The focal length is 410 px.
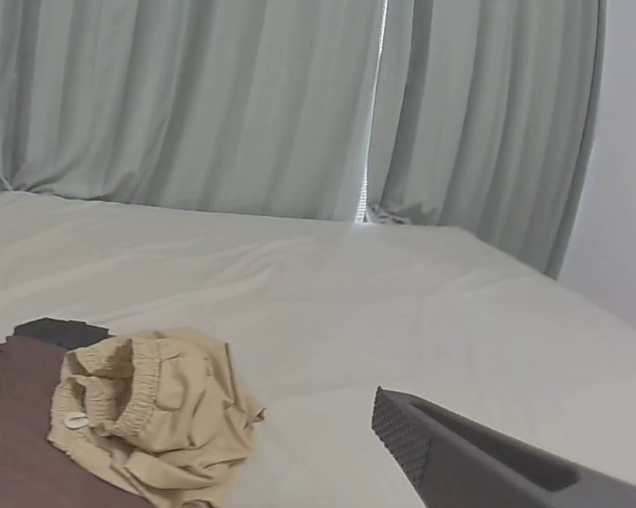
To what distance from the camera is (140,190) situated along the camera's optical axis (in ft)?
4.398

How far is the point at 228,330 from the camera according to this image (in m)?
0.732

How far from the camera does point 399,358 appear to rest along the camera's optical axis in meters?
0.783

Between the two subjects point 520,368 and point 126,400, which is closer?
point 126,400

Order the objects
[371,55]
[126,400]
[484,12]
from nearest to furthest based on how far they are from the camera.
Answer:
[126,400]
[371,55]
[484,12]

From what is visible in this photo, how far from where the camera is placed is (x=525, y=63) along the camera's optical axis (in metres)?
1.754

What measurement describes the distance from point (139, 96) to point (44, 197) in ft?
1.594

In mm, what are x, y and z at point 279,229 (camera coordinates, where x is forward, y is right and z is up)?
(1409, -128, 84)

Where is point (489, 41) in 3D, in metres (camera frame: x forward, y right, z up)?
(1.659, 0.797, 0.872)

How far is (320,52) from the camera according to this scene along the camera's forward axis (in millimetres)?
1383

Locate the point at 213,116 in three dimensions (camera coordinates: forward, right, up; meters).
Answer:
(1.346, -0.348, 0.484)

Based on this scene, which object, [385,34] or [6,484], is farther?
[385,34]

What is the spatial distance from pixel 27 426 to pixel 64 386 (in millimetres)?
74

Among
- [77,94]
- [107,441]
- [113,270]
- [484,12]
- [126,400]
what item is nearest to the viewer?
[107,441]

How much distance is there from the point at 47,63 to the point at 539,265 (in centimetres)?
247.8

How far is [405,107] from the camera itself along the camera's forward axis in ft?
5.365

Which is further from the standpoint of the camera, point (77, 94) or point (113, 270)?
point (77, 94)

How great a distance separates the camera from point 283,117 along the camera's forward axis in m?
1.444

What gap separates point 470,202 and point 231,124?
1.189 m

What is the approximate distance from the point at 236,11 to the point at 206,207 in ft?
2.362

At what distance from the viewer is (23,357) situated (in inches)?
16.25

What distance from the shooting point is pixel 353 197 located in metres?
1.679

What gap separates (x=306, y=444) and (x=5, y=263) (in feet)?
2.293
